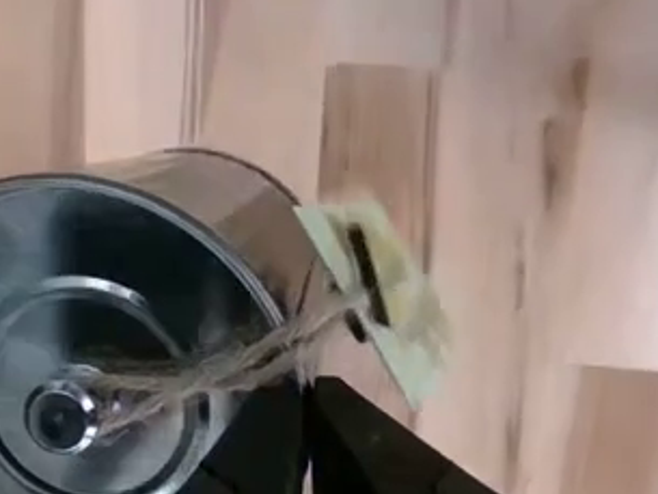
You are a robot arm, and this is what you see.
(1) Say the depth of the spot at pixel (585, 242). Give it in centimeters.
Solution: 25.8
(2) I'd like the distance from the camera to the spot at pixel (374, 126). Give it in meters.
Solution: 0.252
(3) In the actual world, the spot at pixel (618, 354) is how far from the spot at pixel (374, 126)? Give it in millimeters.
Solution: 120
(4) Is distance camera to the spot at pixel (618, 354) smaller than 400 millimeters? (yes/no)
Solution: yes
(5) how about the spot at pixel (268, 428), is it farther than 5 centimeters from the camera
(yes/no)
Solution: yes
